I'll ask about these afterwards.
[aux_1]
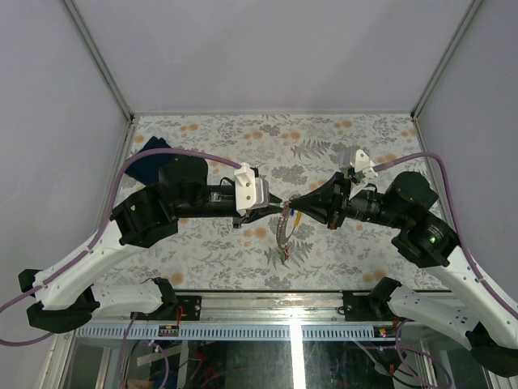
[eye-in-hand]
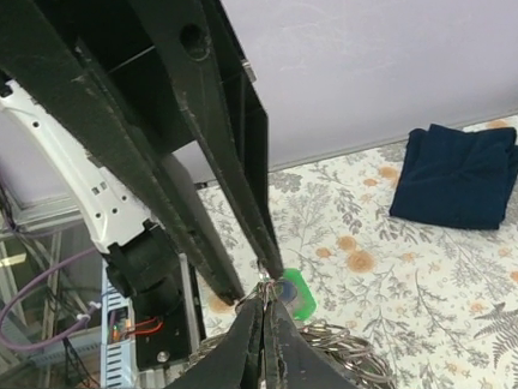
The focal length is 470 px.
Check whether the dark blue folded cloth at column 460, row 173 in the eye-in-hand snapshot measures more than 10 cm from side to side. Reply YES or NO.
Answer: YES
